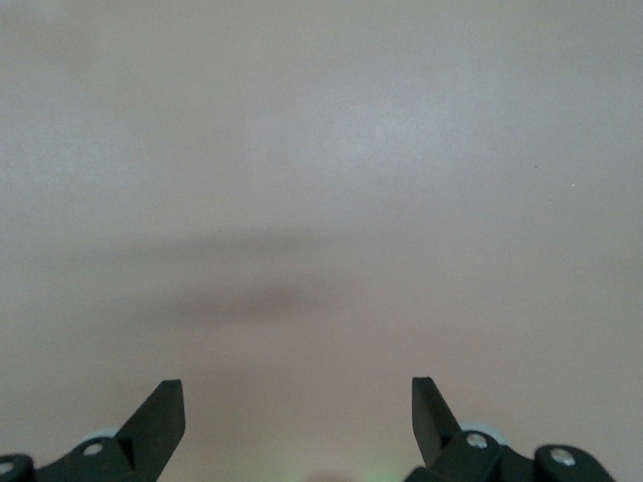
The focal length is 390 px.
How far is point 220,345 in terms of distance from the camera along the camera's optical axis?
65.2 cm

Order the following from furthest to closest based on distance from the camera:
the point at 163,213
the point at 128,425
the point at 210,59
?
the point at 163,213 → the point at 210,59 → the point at 128,425

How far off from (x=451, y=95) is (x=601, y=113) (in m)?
0.23

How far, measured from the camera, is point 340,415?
2.204 ft

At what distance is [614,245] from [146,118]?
2.489 feet

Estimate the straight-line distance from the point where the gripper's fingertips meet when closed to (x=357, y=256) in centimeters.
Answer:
46.5

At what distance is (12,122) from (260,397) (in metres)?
0.59

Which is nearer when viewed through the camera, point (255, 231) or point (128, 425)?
point (128, 425)

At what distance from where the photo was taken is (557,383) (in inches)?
25.75

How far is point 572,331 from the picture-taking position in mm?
638

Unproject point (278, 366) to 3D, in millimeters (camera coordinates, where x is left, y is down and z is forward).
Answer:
(77, 209, 657)

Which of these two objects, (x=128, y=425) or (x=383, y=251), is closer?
(x=128, y=425)

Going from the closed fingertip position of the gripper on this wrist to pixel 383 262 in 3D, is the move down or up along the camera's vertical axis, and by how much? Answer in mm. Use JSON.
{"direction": "up", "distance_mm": 28}

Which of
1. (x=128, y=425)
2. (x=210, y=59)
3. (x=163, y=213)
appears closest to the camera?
(x=128, y=425)

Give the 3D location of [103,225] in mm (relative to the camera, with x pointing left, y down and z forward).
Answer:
(354, -28, 621)

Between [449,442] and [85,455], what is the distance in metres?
0.10

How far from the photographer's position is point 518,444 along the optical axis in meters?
0.68

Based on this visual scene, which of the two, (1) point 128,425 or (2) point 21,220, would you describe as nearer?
(1) point 128,425

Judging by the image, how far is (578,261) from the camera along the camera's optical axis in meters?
0.62

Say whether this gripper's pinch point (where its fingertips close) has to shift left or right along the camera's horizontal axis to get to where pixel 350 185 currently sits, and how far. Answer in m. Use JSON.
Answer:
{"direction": "right", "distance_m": 0.051}

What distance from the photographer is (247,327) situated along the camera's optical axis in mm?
646

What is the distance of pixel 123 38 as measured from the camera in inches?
22.50

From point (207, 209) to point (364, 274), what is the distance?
27.0cm

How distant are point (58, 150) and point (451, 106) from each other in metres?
0.61

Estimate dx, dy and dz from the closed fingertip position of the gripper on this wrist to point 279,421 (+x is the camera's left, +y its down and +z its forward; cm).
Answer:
(6.6, 25.2, 51.2)

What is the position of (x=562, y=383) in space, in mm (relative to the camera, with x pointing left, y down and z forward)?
(-404, 239, 654)

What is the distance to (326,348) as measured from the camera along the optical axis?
651 millimetres
